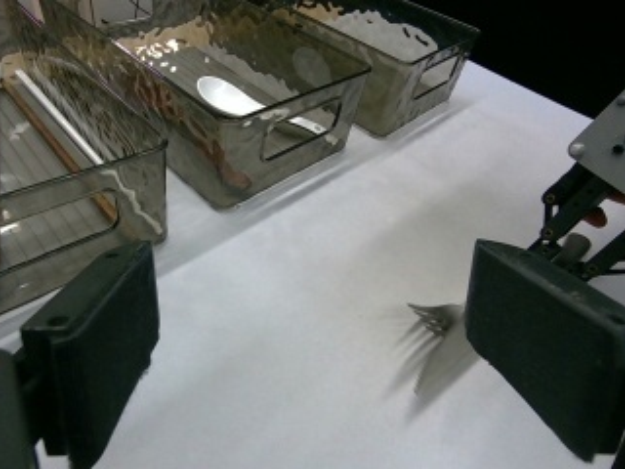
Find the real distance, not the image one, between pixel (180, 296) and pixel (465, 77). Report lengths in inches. Best guess: 18.8 in.
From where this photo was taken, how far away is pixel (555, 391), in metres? The depth is 0.076 m.
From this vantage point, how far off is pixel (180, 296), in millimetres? The camera is 248 mm from pixel (180, 296).
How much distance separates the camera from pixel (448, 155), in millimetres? I'd estimate 419 mm.
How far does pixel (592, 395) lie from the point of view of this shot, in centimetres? 6.9 cm from the camera.
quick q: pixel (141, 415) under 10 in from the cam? yep
